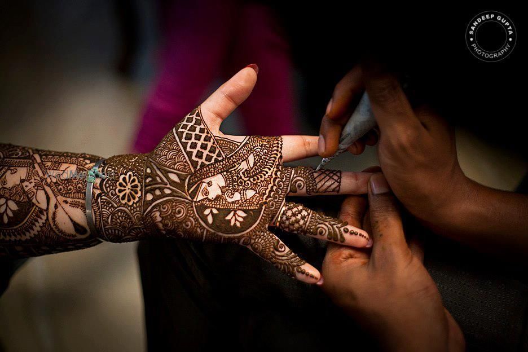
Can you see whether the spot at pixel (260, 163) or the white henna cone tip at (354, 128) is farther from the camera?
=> The spot at pixel (260, 163)
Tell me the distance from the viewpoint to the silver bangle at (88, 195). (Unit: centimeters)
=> 29.2 cm
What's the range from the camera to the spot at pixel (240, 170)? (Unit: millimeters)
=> 293 mm
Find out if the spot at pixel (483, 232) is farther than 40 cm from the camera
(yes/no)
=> No
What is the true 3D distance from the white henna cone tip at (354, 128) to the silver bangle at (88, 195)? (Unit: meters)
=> 0.190 m
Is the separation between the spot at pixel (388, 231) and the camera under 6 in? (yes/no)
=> No
